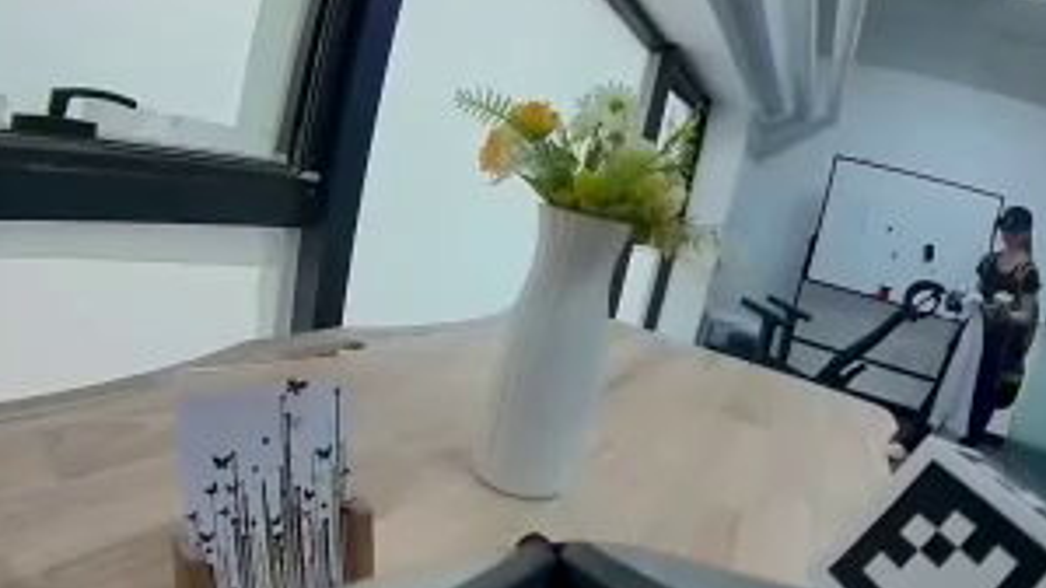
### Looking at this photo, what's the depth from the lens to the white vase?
1.3 ft

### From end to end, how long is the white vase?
0.7 ft

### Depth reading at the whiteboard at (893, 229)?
9.3 ft

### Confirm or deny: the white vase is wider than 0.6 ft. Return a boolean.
False

